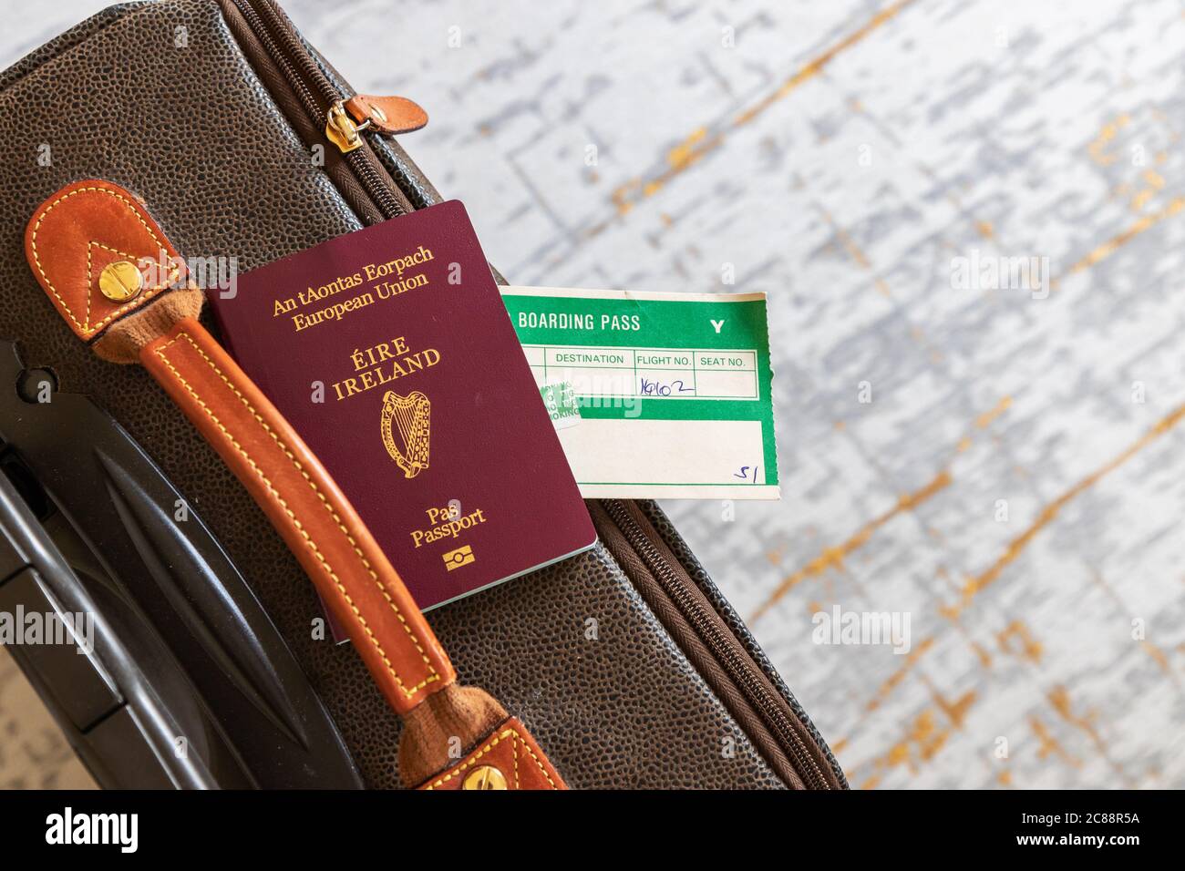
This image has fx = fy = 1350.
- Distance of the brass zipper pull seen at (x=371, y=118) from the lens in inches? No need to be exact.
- 19 inches
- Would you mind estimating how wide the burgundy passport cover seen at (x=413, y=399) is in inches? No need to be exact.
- 3 inches
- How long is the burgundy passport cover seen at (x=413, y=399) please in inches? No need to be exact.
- 5 inches
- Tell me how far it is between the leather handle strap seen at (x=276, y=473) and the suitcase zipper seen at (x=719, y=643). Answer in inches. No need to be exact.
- 6 inches
